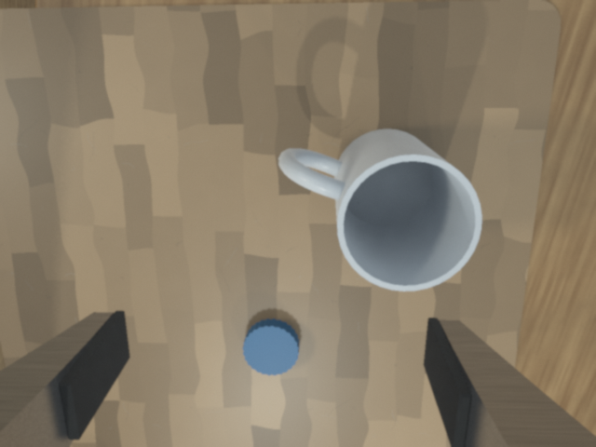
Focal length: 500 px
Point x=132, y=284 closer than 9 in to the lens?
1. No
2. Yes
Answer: 1
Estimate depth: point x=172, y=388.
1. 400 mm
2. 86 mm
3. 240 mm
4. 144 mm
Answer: 1
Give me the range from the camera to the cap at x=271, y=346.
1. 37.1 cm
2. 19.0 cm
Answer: 1
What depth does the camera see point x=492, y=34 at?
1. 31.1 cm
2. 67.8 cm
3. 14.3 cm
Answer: 1
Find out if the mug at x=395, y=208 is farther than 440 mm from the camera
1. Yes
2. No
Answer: 2
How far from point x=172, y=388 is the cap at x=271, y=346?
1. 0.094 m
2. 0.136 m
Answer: 1
